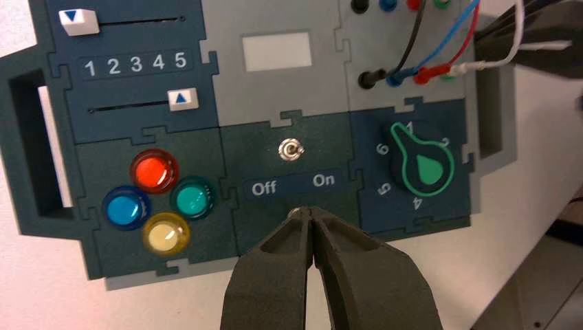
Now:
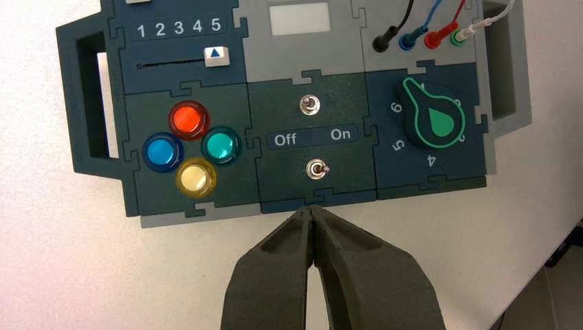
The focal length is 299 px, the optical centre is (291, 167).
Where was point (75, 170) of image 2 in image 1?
[23, 233]
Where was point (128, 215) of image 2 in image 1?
[90, 278]
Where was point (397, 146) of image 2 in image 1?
[383, 190]
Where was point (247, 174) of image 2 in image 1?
[223, 227]
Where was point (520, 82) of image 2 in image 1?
[508, 118]
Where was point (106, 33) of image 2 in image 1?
[47, 71]
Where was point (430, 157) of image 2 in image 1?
[416, 200]
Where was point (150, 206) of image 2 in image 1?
[115, 267]
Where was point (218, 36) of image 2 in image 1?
[184, 74]
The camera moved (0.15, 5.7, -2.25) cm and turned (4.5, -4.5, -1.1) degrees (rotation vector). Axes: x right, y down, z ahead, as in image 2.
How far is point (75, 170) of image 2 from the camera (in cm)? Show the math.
In image 1: (23, 233)
Lens distortion: small
Corrected for the turn = (23, 233) rotated by (-4.5, 4.5, 1.1) degrees = (57, 248)
Shift in y = 248 - 170 = 78 px
Pixels from centre = 248 - 167 = 81 px
Depth = (focal length * move down - pixels from centre * move ahead) / shift = (299 * 5.7 - 81 * (-2.25)) / 78 = (1704.3 - (-182.25)) / 78 = 1886.55 / 78 = 24.2 cm
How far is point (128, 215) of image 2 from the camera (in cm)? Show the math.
In image 1: (90, 278)
Lens distortion: small
Corrected for the turn = (90, 278) rotated by (-4.5, 4.5, 1.1) degrees = (115, 296)
Shift in y = 296 - 215 = 81 px
Pixels from centre = 296 - 167 = 129 px
Depth = (focal length * move down - pixels from centre * move ahead) / shift = (299 * 5.7 - 129 * (-2.25)) / 81 = (1704.3 - (-290.25)) / 81 = 1994.55 / 81 = 24.6 cm
